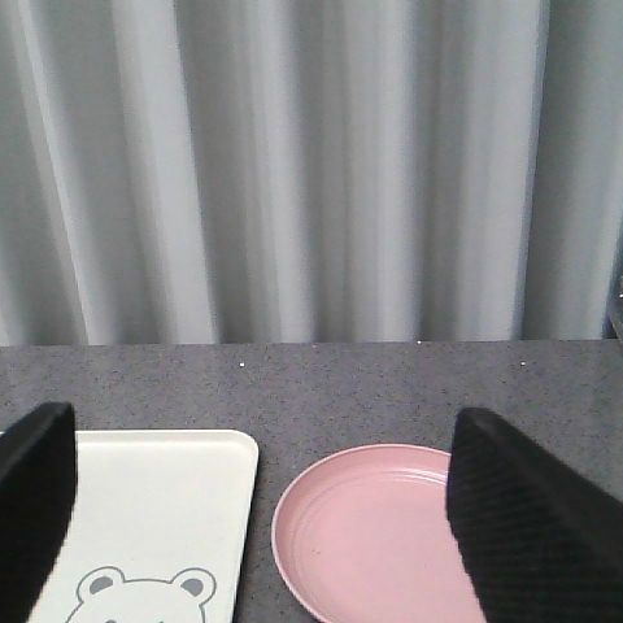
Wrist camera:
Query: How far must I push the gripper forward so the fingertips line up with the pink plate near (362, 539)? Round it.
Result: Close to 30 cm.
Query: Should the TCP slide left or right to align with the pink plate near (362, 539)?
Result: right
